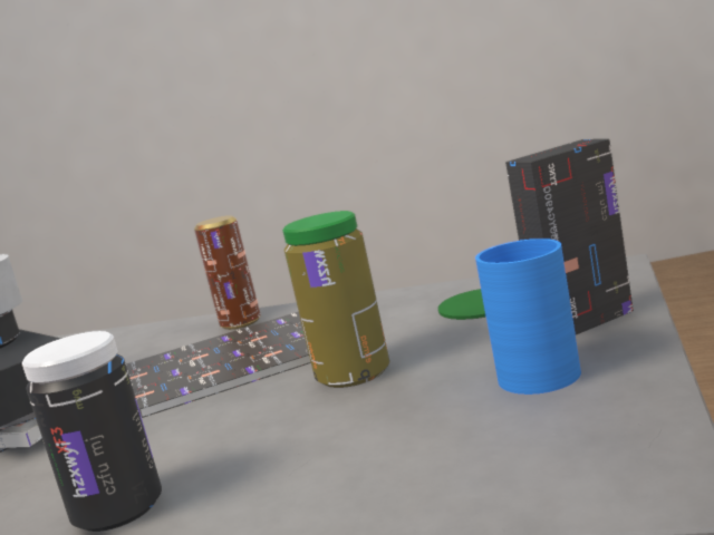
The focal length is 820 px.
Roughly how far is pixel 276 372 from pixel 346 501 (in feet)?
0.939

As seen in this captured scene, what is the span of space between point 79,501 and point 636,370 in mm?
429

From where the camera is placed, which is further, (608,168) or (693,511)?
(608,168)

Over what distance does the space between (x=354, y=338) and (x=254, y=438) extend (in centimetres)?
12.5

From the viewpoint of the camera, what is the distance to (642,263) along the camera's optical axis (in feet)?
3.016

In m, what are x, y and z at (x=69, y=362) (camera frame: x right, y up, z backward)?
(-0.192, -0.064, -0.549)

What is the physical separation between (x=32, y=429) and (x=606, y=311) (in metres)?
0.539

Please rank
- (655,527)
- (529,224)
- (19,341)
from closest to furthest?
(655,527)
(529,224)
(19,341)

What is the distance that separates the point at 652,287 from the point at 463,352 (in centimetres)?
22.0

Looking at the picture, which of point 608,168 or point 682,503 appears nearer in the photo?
point 682,503

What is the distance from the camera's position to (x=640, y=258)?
94.1 cm

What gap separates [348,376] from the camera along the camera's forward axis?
0.737 meters

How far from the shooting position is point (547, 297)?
0.630m

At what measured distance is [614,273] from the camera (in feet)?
2.501

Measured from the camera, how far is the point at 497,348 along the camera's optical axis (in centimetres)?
66.0

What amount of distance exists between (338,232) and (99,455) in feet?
0.893

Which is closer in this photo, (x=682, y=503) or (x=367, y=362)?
(x=682, y=503)

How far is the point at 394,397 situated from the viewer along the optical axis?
0.701 metres

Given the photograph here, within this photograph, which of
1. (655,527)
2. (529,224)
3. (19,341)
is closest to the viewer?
(655,527)

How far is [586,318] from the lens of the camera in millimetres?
754

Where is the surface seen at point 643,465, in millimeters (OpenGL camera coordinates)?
(179, -124, -514)

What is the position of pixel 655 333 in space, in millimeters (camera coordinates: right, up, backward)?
(260, -58, -715)

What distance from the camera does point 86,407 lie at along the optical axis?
555mm
